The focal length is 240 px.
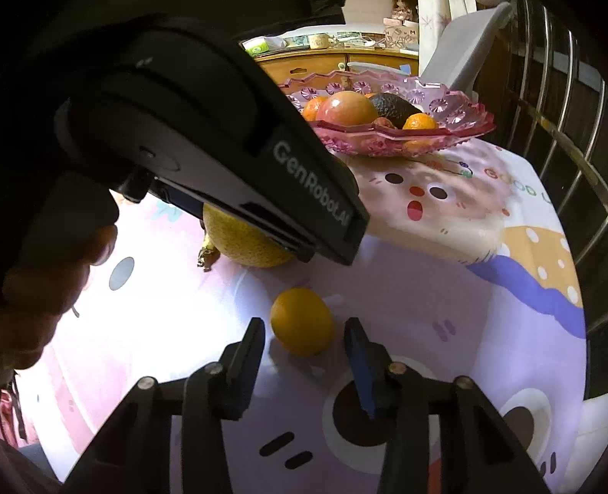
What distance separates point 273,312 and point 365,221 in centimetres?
6.8

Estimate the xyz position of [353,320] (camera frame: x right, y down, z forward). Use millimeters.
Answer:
(25, 38, 114)

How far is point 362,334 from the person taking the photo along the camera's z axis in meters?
0.100

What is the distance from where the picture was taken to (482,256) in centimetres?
14.2

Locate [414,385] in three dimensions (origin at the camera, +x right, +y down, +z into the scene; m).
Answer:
(0.038, 0.047, 0.064)

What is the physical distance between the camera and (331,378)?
112 millimetres

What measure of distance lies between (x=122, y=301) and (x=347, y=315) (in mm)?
196

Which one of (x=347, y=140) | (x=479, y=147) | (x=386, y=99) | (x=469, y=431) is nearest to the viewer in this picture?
(x=469, y=431)

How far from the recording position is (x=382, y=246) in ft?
0.530

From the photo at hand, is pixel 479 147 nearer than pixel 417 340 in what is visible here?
No

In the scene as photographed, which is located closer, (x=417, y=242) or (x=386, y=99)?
(x=417, y=242)

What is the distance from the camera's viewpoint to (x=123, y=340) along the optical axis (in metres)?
0.139

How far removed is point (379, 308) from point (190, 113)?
0.134 meters

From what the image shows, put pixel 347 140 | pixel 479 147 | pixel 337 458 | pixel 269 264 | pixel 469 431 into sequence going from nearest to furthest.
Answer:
pixel 469 431 → pixel 337 458 → pixel 269 264 → pixel 347 140 → pixel 479 147

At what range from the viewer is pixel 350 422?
94 mm

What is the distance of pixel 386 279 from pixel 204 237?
0.491 ft

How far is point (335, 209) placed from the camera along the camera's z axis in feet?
0.225

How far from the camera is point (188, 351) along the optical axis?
13.0 cm

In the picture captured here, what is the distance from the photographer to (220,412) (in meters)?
0.061

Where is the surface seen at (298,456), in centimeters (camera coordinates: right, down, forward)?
(-0.3, 10.7, 8.5)

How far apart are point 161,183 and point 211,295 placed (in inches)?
3.37

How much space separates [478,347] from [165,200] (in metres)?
0.223

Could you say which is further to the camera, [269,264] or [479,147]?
[479,147]
